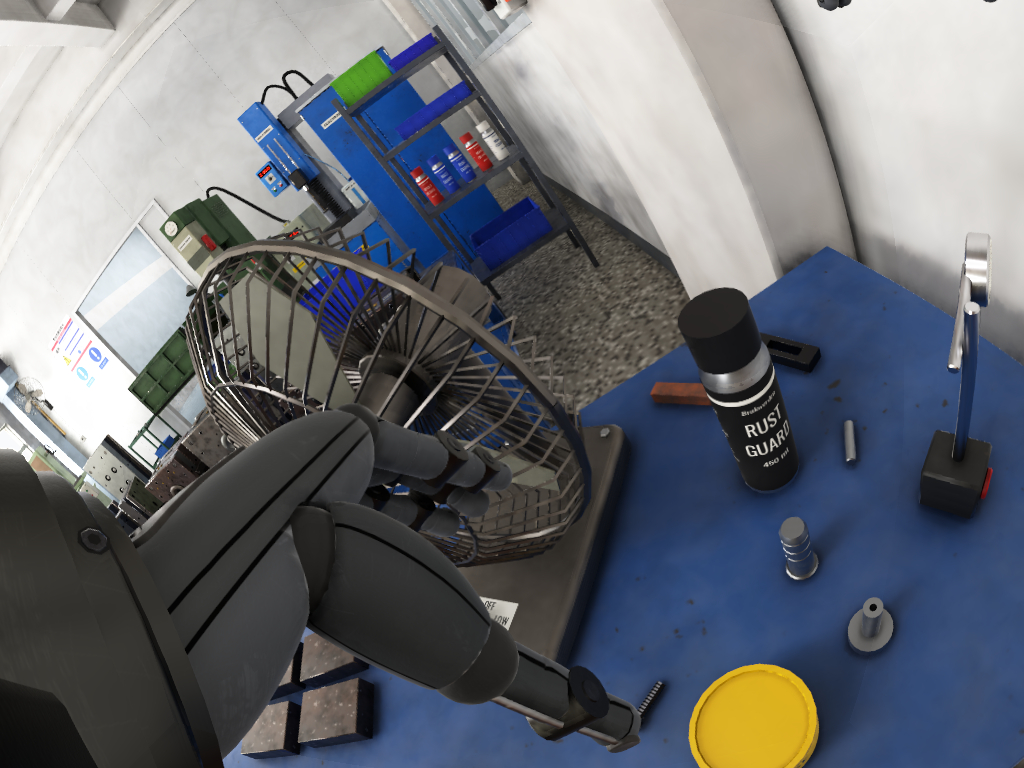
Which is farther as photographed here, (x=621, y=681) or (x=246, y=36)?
(x=246, y=36)

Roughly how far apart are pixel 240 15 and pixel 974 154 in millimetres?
6028

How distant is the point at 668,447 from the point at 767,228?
0.371 m

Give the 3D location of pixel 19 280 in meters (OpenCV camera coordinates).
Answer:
(-6.945, -1.460, 4.484)

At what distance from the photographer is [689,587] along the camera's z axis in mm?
442

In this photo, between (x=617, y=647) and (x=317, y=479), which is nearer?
(x=317, y=479)

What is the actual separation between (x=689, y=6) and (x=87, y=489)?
283.04 inches

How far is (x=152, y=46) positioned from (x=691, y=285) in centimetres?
614.0

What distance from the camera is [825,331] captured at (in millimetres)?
549

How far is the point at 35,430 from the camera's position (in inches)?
211.22

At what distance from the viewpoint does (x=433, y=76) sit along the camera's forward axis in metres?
4.526

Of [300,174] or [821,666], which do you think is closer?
[821,666]

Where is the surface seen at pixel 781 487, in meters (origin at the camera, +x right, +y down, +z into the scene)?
(0.273, 0.105, 0.448)

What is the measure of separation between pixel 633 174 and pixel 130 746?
1246 millimetres

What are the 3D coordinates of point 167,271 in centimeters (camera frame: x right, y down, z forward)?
(-924.3, -301.8, 1096.7)

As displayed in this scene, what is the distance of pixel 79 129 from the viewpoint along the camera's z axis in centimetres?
384.0

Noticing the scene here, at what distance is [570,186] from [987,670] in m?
3.489

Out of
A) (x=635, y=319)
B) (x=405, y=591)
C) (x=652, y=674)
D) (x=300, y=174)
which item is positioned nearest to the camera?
(x=405, y=591)

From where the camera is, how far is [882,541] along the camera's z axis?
34.8cm

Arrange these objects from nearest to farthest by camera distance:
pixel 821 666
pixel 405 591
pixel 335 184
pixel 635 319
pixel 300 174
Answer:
pixel 405 591 → pixel 821 666 → pixel 635 319 → pixel 300 174 → pixel 335 184

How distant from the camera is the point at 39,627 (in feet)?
0.081

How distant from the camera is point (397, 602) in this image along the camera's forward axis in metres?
0.073

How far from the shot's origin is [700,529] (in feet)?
1.577
